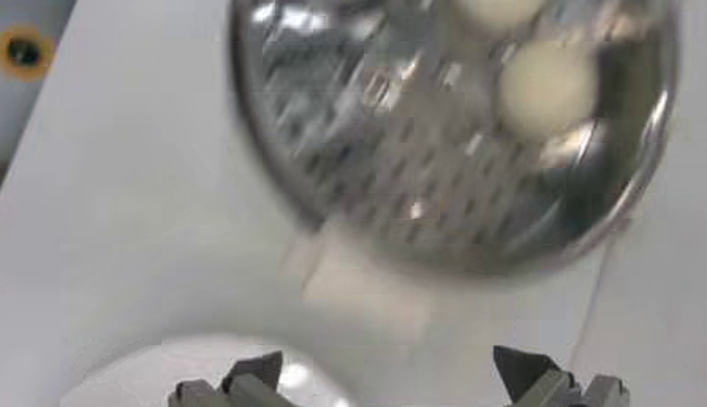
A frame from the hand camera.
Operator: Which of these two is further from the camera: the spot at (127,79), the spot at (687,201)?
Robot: Farther: the spot at (687,201)
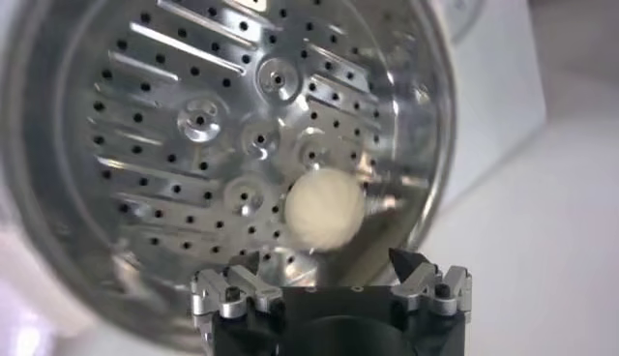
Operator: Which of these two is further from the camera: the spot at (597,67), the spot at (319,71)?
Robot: Farther: the spot at (597,67)
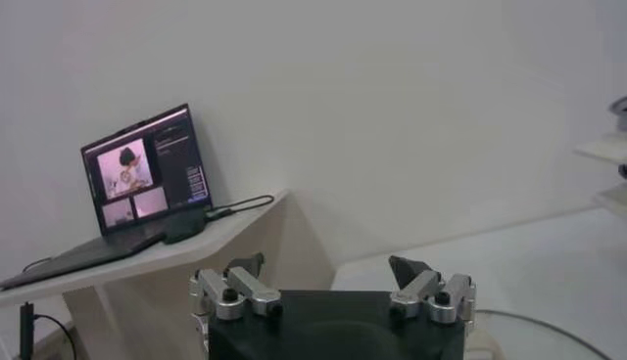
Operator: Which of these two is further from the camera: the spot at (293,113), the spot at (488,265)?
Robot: Farther: the spot at (293,113)
